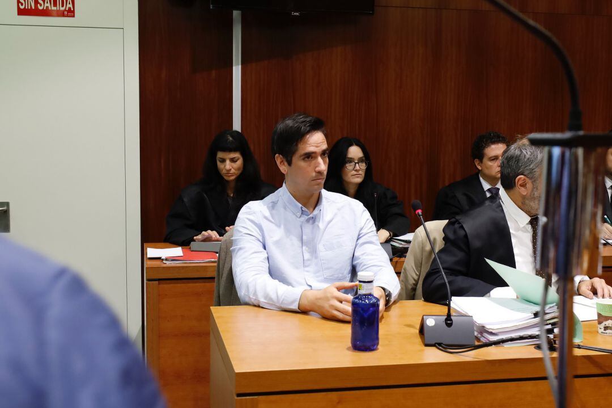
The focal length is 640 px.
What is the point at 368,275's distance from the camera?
175cm

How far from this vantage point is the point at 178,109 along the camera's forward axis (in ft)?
14.7

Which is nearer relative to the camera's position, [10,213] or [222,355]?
[222,355]

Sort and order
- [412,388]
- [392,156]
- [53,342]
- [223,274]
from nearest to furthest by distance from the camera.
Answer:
1. [53,342]
2. [412,388]
3. [223,274]
4. [392,156]

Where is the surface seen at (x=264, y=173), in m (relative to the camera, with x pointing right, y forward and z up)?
(-0.31, 4.70, 0.22)

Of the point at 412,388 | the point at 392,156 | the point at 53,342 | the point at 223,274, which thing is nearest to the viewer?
the point at 53,342

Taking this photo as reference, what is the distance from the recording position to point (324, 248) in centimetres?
244

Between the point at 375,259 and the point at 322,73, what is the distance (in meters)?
2.54

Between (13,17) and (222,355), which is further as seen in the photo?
(13,17)

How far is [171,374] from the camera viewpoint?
3148 mm

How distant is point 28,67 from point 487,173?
10.5ft

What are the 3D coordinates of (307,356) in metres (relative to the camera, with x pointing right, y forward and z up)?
(0.01, 1.64, -0.39)

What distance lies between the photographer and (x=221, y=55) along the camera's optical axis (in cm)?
450

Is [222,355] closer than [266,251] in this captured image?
Yes

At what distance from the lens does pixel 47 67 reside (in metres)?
4.18

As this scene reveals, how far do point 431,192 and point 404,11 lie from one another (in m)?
1.37

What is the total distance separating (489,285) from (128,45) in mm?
3035

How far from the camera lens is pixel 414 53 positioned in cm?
479

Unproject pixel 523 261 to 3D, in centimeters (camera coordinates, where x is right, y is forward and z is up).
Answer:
(84, 247, -22)

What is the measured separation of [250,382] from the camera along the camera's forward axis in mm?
1524

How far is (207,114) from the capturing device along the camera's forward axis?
14.9ft

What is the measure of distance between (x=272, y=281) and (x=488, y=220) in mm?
916

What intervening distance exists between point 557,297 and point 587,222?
1.27 m
